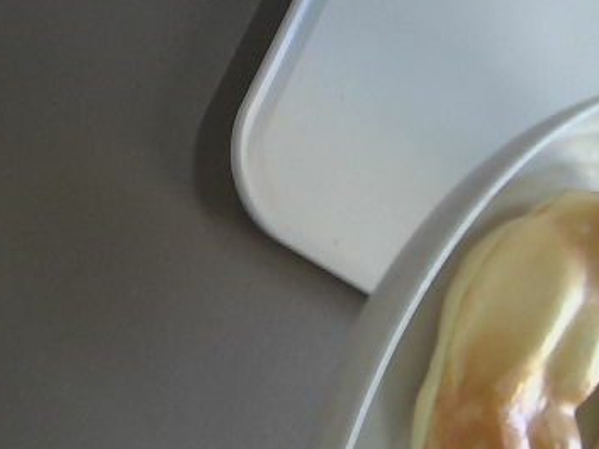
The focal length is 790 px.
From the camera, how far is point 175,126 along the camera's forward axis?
0.27 meters

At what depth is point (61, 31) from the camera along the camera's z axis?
24.7cm

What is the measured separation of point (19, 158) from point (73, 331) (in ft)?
0.19

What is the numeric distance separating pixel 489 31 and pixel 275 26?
0.10 m

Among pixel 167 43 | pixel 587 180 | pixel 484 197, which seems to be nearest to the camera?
pixel 484 197

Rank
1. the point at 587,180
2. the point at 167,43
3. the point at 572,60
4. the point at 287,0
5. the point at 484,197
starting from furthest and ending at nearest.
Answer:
the point at 572,60, the point at 287,0, the point at 167,43, the point at 587,180, the point at 484,197

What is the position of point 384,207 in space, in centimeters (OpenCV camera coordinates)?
(3.2, -0.7, 30.8)

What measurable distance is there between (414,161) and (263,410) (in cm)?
11.3

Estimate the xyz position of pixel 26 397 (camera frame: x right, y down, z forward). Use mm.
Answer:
(-86, 55, 243)

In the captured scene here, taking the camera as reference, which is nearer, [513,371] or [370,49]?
[513,371]

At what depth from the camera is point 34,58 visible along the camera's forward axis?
0.24 meters

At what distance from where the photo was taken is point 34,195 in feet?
0.80

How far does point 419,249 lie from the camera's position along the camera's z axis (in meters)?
0.15

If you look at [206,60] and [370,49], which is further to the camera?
[370,49]

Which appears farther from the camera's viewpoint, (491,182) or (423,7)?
(423,7)

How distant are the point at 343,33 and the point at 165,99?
77 millimetres

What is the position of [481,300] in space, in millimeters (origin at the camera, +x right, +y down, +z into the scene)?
(37, 16, 167)

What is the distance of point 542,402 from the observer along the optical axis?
0.536 ft

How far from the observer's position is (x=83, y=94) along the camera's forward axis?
25.1 cm

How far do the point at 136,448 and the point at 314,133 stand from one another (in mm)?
128

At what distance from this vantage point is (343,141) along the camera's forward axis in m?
0.30

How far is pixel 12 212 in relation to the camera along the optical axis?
240 mm

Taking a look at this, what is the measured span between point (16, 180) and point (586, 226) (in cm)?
16.4
